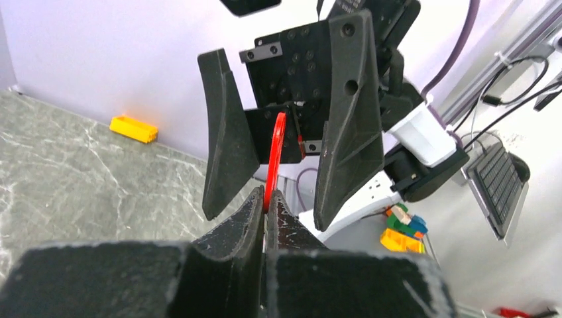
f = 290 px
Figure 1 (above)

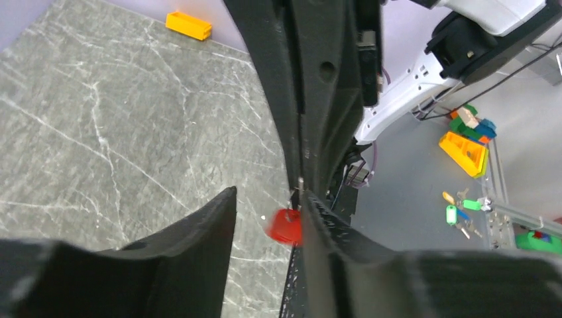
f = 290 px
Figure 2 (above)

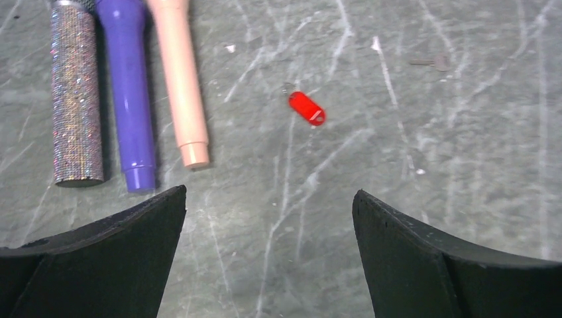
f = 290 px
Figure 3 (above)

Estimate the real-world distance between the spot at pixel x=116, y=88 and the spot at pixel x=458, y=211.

37.8 cm

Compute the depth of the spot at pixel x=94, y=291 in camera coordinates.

7.7 cm

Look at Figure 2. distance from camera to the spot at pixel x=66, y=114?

58.3 cm

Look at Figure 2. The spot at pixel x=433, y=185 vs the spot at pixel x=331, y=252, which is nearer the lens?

the spot at pixel x=331, y=252

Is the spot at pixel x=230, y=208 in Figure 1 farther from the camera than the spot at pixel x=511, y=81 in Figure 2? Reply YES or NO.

NO

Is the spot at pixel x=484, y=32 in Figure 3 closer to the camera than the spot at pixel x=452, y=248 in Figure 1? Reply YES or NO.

YES

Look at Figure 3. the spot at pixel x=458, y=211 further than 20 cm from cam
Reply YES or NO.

YES

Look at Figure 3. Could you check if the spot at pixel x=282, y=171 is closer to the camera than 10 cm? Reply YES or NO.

NO

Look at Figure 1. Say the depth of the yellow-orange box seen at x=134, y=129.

73.9 cm

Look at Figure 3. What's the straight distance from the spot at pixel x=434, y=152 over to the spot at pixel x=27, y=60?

47.1 cm

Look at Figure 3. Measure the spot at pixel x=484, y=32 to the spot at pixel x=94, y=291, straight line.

47.3 cm

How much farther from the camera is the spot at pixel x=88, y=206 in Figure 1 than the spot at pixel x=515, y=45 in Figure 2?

22.9 cm

